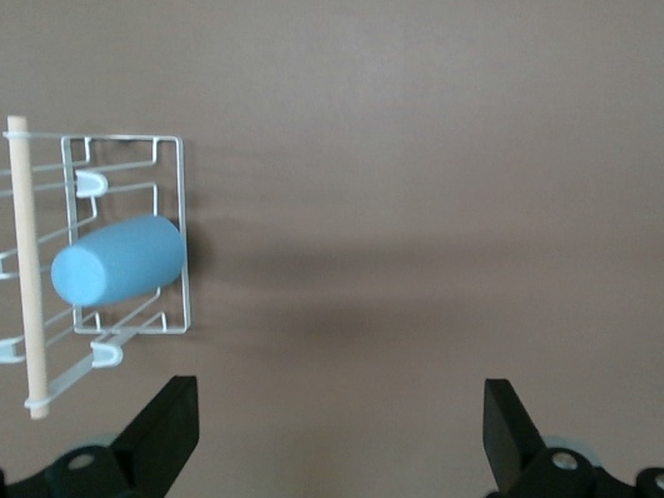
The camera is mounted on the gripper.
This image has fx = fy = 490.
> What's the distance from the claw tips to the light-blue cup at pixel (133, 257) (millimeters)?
349 millimeters.
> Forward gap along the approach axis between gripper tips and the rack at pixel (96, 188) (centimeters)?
23.9 centimeters.
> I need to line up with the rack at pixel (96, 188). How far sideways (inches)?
Left: 8.6 inches.
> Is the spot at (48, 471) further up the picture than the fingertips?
No.
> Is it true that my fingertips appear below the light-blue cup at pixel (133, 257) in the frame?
Yes.
